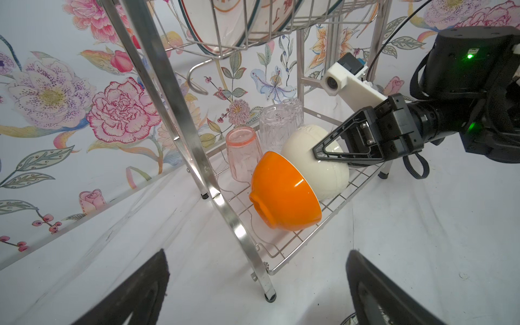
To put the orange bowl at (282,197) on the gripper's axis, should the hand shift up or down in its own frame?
Move down.
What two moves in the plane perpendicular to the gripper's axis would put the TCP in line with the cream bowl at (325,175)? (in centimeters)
The gripper should go 9.4cm right and 4.1cm down.
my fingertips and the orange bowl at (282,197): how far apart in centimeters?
13.1cm in a straight line.
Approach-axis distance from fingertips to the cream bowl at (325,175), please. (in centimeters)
The cream bowl at (325,175): 14.6cm.
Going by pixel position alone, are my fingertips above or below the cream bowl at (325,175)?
In the image, the fingertips are below the cream bowl at (325,175).
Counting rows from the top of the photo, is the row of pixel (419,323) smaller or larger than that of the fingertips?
The row number is larger for pixel (419,323).
